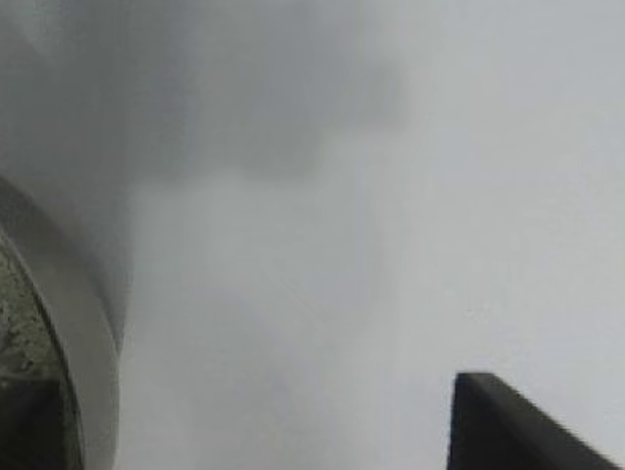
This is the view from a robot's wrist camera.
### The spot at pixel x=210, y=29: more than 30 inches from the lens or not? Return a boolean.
false

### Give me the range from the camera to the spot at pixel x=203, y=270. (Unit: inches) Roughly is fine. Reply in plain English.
The camera is separated from the spot at pixel x=203, y=270 by 12 inches.

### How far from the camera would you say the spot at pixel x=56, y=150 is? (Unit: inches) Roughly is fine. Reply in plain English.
The depth of the spot at pixel x=56, y=150 is 12 inches.

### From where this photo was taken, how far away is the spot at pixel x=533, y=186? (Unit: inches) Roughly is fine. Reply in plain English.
From the viewpoint of this photo, the spot at pixel x=533, y=186 is 11 inches away.

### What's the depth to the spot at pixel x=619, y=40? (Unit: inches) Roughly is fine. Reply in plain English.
Measured from the camera, the spot at pixel x=619, y=40 is 11 inches away.

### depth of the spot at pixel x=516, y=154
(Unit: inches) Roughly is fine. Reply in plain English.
The estimated depth of the spot at pixel x=516, y=154 from the camera is 11 inches.

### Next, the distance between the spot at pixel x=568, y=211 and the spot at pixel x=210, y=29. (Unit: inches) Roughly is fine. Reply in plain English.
The 3D distance between the spot at pixel x=568, y=211 and the spot at pixel x=210, y=29 comes to 6 inches.

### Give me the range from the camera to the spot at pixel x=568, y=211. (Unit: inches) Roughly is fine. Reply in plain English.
The image puts the spot at pixel x=568, y=211 at a depth of 11 inches.

